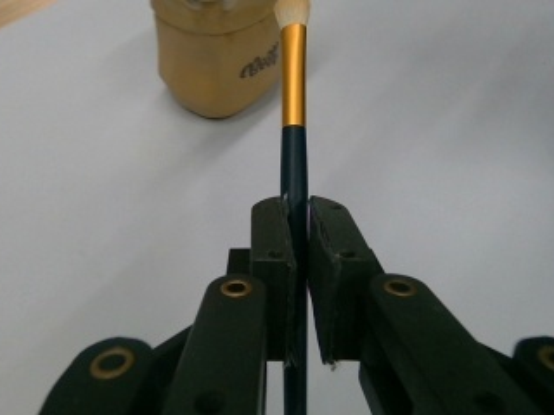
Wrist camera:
Question: I want to know how far the slim brush at (x=295, y=147) is from the camera.
Answer: The distance between the lens and the slim brush at (x=295, y=147) is 9.9 cm.

Question: I want to know how far the tan bag-shaped pot at (x=215, y=54) is from the camera.
Answer: The distance between the lens and the tan bag-shaped pot at (x=215, y=54) is 20.5 cm.

Question: I want to know how far point (x=96, y=331) is from the camera.
Answer: The distance between the lens and point (x=96, y=331) is 17.1 cm.

Question: I want to know how far point (x=386, y=182) is from the camera.
Answer: The distance between the lens and point (x=386, y=182) is 22.3 cm.

Question: I want to know how far point (x=47, y=208) is from the camera.
Answer: The distance between the lens and point (x=47, y=208) is 20.5 cm.

Question: I want to know how far point (x=253, y=127) is from the camera.
Answer: The distance between the lens and point (x=253, y=127) is 24.3 cm.

Question: What's the distance from my viewpoint to point (x=355, y=123)?
Answer: The z-distance from the camera to point (x=355, y=123) is 24.7 cm.

